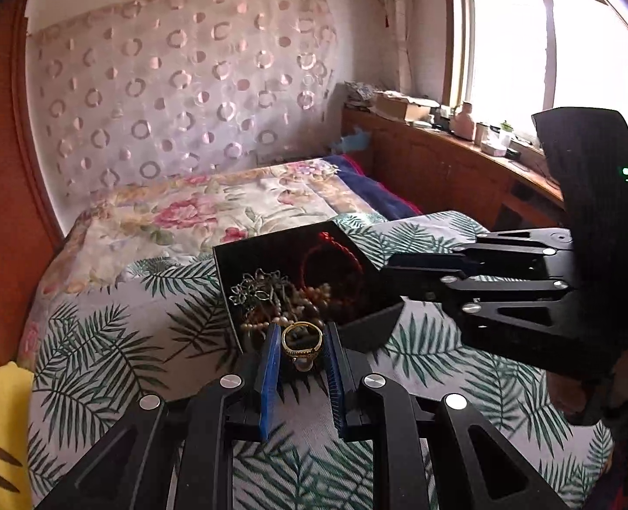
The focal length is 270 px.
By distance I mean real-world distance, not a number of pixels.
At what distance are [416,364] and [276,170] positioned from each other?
1.261 metres

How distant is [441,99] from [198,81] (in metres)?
1.719

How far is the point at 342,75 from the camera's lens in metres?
1.823

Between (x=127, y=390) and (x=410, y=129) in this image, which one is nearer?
(x=127, y=390)

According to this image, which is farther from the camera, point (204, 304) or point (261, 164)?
point (261, 164)

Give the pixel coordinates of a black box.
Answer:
[303,279]

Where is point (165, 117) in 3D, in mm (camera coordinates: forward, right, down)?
(1467, -1014, -964)

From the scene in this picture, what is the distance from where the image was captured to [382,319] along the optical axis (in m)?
0.190

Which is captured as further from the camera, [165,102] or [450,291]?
[165,102]

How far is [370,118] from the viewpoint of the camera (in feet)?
5.774

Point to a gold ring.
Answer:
(302, 338)

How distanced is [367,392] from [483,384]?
0.196 m

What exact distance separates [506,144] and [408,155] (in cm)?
65.6

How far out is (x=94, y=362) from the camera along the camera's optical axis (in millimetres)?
181

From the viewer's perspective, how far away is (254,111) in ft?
5.722

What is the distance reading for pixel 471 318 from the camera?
3.63 inches

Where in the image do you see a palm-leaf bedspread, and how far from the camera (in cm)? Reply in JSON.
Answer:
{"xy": [138, 350], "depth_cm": 20.1}

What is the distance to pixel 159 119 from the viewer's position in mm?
1450

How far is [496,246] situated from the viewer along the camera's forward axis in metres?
0.144

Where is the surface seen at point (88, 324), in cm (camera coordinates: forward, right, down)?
(21.4, -25.4, 7.7)
